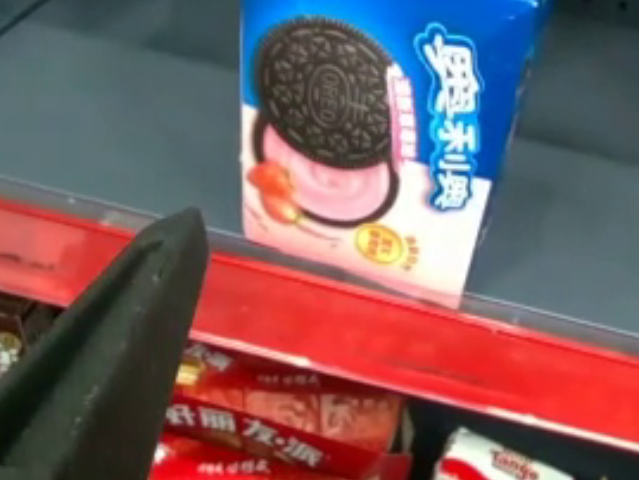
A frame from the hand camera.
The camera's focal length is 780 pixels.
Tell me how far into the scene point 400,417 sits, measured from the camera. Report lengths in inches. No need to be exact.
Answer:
26 inches
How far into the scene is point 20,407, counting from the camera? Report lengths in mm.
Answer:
86 millimeters
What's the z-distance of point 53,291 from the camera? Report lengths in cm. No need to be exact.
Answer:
36 centimeters
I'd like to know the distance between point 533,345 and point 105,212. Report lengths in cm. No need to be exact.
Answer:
19 centimeters
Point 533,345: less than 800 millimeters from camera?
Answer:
yes
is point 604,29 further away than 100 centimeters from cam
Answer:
no
